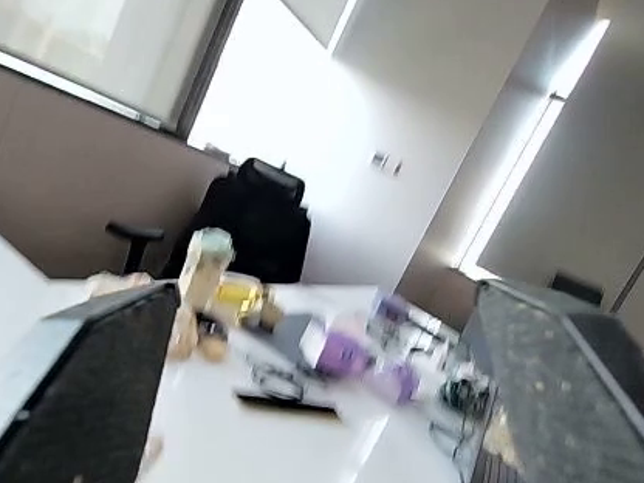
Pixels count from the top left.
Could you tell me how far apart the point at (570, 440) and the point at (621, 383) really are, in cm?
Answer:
about 1.3 centimetres
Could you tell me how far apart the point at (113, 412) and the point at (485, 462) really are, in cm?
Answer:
about 79.4 centimetres
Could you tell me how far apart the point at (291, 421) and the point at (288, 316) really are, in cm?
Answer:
about 35.0 centimetres
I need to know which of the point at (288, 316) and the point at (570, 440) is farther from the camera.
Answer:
the point at (288, 316)
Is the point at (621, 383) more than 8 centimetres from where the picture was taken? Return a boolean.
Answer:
false
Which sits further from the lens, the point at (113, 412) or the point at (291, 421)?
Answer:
the point at (291, 421)
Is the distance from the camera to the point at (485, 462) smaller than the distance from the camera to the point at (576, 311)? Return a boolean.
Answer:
false
